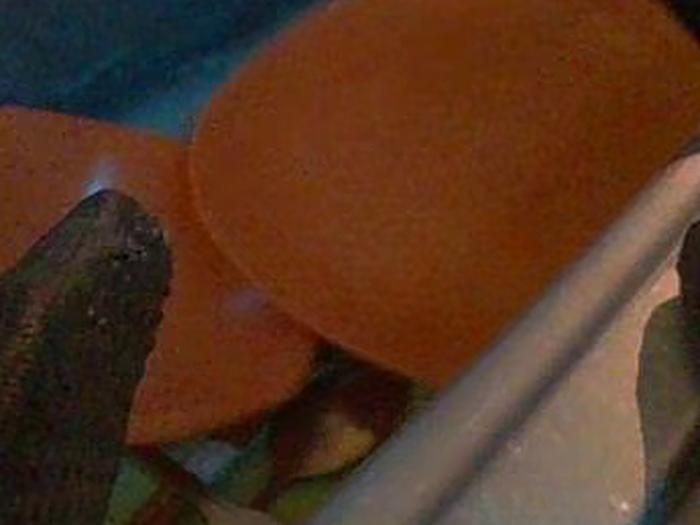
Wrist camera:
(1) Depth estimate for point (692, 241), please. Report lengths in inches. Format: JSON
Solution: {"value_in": 4.0}
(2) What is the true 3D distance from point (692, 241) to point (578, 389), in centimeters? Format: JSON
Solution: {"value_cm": 2.3}
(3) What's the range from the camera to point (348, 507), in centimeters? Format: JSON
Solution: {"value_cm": 9.6}
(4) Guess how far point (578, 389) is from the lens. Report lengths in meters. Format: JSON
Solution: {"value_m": 0.098}
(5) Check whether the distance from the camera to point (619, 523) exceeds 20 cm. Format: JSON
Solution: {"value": false}
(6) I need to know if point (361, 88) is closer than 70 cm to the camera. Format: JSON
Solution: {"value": true}
